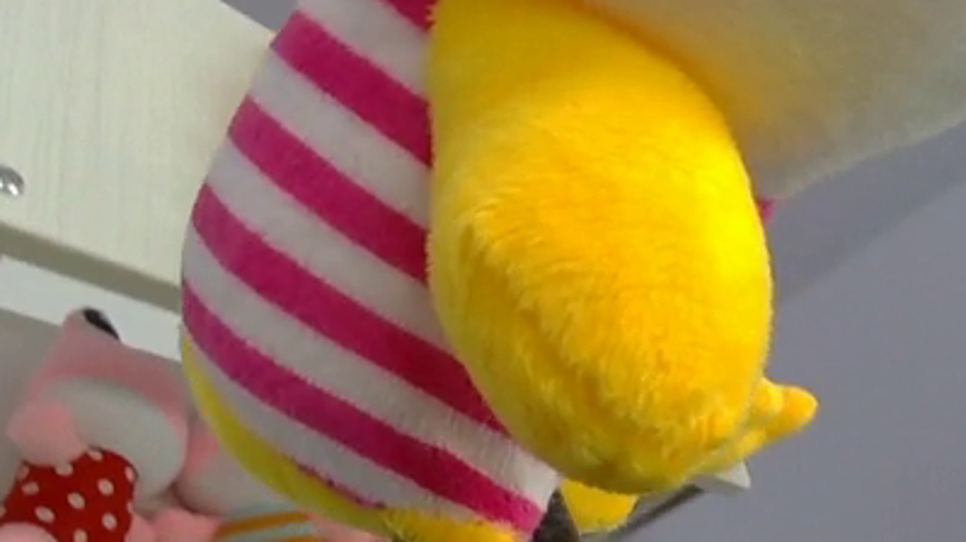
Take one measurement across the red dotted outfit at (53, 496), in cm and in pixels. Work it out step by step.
True size ≈ 6.5 cm
Edge pixels: (14, 478), (126, 531)
Size in the image = √((126 - 14)² + (531 - 478)²) = 124 px
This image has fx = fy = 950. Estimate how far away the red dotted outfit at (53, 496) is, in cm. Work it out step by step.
Depth = focal length × true size / size in the image = 950 × 6.5 / 124 = 49.8 cm
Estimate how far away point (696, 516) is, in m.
1.06
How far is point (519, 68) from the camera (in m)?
0.10
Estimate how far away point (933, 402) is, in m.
0.90
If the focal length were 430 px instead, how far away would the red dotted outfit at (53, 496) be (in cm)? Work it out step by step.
Depth = focal length × true size / size in the image = 430 × 6.5 / 124 = 22.5 cm
